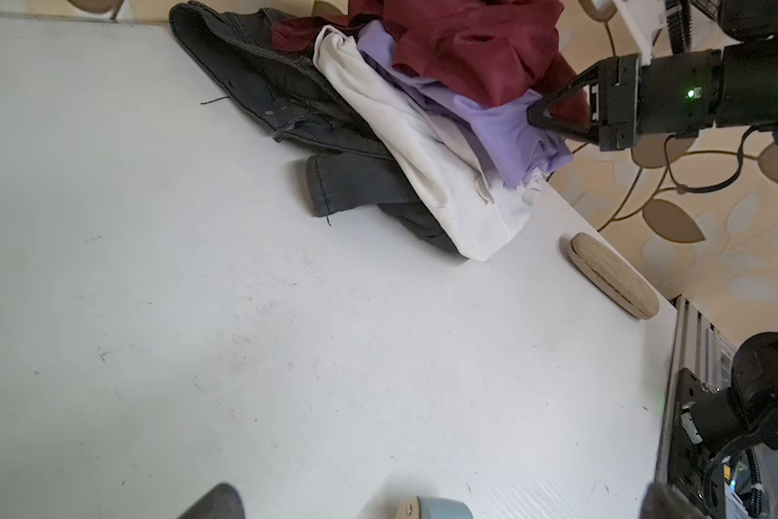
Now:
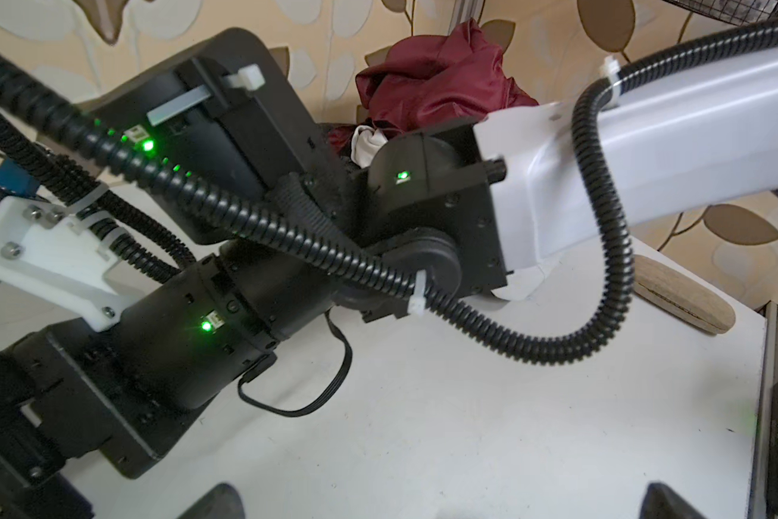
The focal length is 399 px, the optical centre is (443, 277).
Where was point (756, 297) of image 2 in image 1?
[670, 290]
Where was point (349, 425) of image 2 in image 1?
[294, 377]
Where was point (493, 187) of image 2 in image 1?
moved
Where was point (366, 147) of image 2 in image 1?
[333, 52]
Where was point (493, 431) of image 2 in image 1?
[446, 394]
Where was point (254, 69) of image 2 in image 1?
moved
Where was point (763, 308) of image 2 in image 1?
[674, 301]
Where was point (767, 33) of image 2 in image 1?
moved
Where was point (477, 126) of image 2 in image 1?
moved
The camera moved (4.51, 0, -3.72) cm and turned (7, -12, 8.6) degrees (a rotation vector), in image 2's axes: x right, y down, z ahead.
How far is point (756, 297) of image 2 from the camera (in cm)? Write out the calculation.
Same point in image 1: (670, 290)
Lens distortion: small
Without the rotation = (670, 290) rotated by (-7, 12, -8.6) degrees = (803, 298)
Disparity in x = 803 - 756 = 47 px
Pixels from centre = 803 - 443 = 360 px
Depth = (focal length * move right - pixels from centre * move ahead) / disparity = (399 * 4.51 - 360 * (-3.72)) / 47 = (1799.49 - (-1339.2)) / 47 = 3138.69 / 47 = 66.8 cm
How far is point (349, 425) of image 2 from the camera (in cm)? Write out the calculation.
Same point in image 1: (294, 377)
Lens distortion: small, but non-square pixels can throw off triangulation
Depth ~ 33.2 cm
